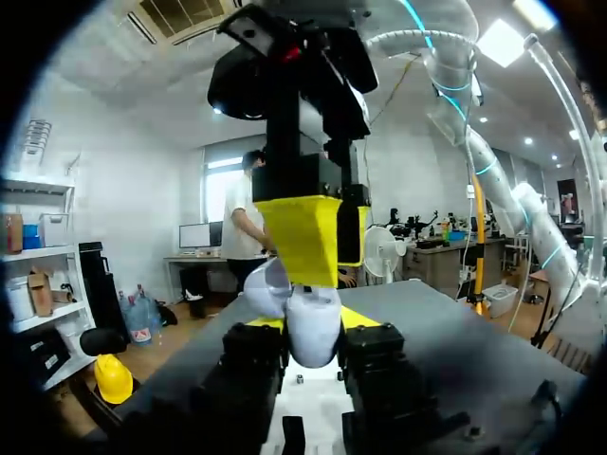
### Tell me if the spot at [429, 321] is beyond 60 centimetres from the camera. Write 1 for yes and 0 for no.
0

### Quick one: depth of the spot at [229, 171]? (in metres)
Approximately 3.030 metres.

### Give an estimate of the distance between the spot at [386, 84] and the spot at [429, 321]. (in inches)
Straight line: 100.3 inches.

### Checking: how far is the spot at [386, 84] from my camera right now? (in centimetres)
Close to 181.7 centimetres.

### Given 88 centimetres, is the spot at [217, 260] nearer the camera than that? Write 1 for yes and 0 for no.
0

